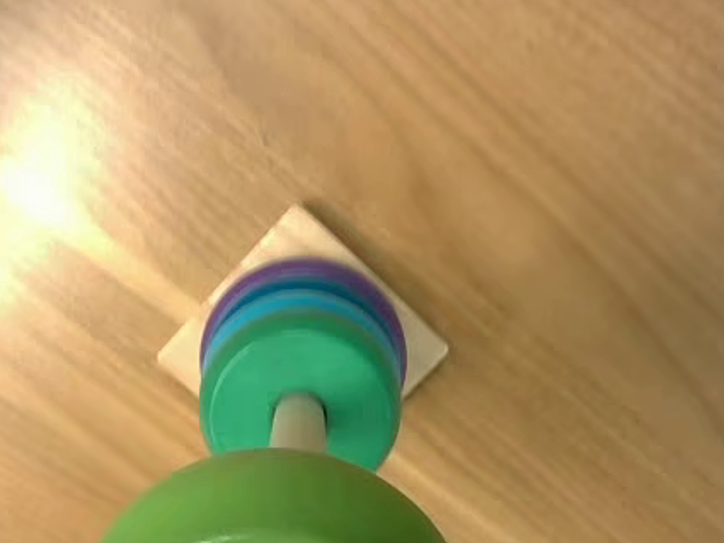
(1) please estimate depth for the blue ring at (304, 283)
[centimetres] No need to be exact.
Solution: 22 cm.
